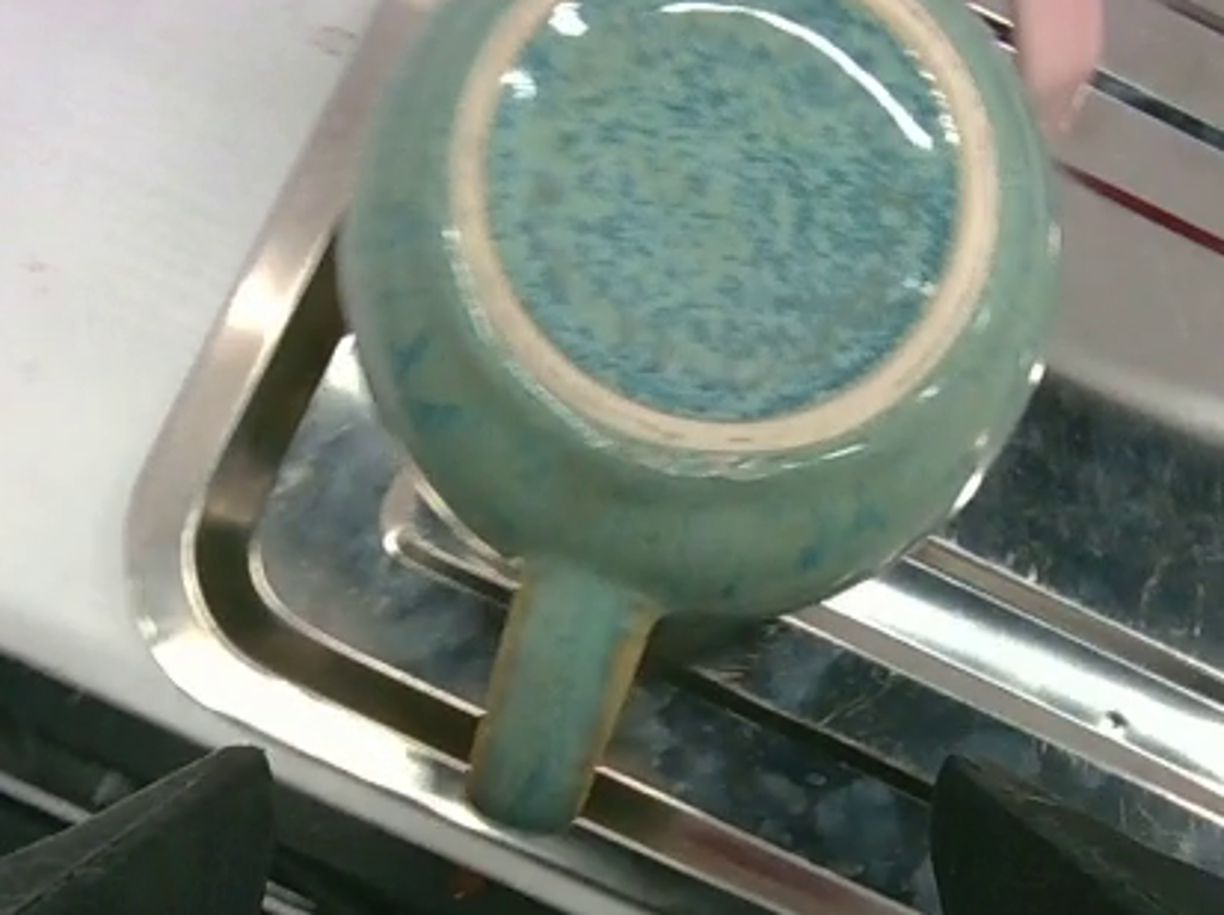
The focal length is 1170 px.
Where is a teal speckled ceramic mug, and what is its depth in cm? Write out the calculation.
Location: (700, 241)
Edges: (384, 417), (1054, 249)
Size in the image = √((1054 − 384)² + (417 − 249)²) = 691 px
Physical size ≈ 9.5 cm
Distance from the camera = focal length × physical size / size in the image = 1170 × 9.5 / 691 = 16.1 cm
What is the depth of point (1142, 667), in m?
0.24
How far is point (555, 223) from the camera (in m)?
0.15
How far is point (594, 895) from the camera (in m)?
0.23
